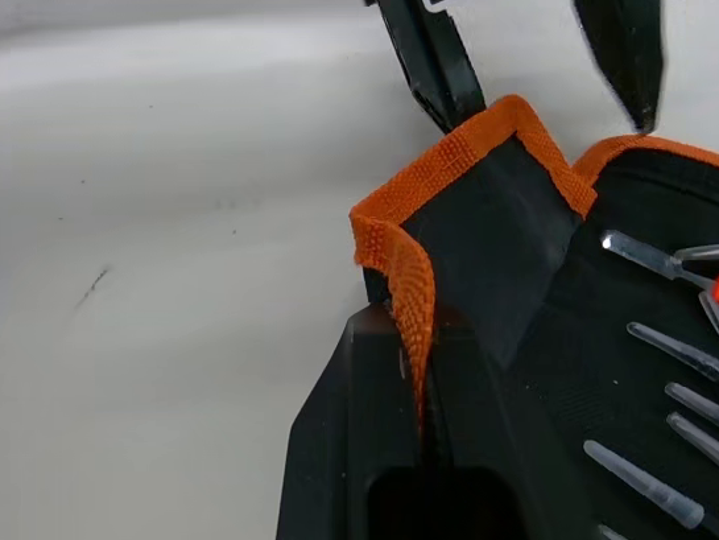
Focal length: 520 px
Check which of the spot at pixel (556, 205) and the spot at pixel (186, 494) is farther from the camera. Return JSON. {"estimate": "spot at pixel (556, 205)"}
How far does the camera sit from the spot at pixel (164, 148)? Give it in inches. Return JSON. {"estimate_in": 7.3}
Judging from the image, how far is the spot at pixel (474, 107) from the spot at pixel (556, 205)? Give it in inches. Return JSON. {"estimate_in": 1.6}
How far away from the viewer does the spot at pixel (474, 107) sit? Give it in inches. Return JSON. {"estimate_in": 6.2}
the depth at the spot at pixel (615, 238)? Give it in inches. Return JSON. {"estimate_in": 6.7}
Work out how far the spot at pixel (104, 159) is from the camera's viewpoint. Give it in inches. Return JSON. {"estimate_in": 7.0}
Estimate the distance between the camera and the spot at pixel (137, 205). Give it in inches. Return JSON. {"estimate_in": 6.6}
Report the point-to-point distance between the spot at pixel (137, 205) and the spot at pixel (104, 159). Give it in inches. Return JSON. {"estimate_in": 1.1}
